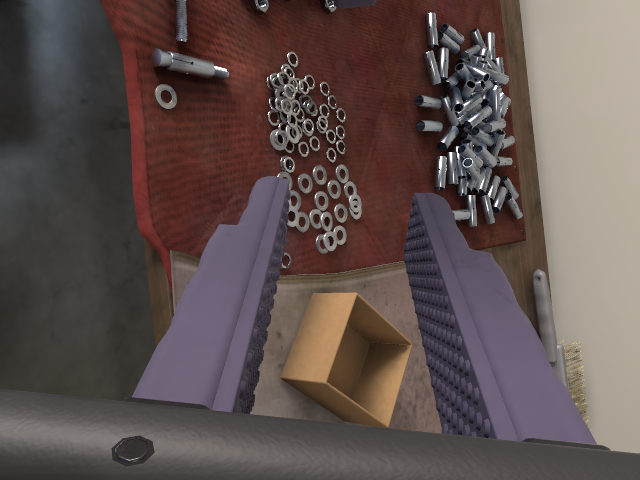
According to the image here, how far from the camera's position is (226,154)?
528 millimetres

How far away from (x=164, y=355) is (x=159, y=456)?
37 millimetres

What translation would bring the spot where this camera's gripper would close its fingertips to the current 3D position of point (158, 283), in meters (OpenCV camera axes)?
(-0.138, 0.042, 0.279)

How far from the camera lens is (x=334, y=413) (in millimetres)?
601

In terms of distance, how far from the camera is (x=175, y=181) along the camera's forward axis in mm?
487

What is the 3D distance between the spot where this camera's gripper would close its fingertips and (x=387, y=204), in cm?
49.3

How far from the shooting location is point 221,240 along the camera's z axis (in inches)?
5.94

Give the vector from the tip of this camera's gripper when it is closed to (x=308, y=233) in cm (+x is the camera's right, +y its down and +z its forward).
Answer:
(-2.1, 0.1, 38.8)

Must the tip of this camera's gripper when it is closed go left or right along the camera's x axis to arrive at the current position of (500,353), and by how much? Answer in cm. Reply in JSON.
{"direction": "right", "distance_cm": 2.5}

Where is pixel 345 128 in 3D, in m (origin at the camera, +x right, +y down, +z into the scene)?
(0.027, -0.119, 0.650)

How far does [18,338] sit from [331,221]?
63.9 cm

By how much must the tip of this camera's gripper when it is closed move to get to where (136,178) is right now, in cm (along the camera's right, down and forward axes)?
(-15.0, -4.0, 26.0)

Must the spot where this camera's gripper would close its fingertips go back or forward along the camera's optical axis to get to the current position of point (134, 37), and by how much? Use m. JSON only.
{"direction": "forward", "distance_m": 0.262}

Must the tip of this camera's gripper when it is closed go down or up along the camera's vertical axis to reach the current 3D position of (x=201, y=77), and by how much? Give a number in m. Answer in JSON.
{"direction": "up", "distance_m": 0.129}

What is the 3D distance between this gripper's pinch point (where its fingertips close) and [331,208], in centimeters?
41.7

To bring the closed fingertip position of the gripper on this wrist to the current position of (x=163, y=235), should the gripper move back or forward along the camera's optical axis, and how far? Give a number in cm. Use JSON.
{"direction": "forward", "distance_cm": 26.8}

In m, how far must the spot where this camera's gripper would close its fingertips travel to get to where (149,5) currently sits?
0.356

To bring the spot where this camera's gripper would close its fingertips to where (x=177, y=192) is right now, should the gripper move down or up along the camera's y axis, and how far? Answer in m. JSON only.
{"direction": "up", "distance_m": 0.030}

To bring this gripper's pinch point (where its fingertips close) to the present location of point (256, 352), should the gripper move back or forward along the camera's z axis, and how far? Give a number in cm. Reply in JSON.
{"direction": "back", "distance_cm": 8.5}

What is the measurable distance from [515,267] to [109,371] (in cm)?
71.9
